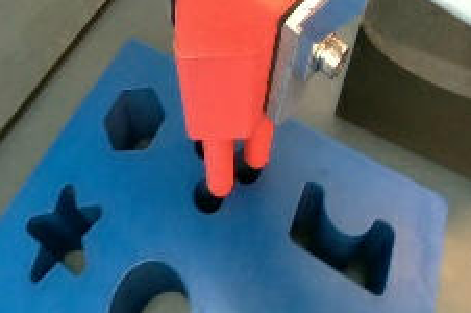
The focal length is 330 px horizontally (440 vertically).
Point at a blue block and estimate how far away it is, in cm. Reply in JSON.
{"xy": [324, 266], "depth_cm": 16.6}
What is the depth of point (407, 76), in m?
0.209
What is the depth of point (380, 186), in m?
0.182
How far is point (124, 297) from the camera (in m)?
0.179
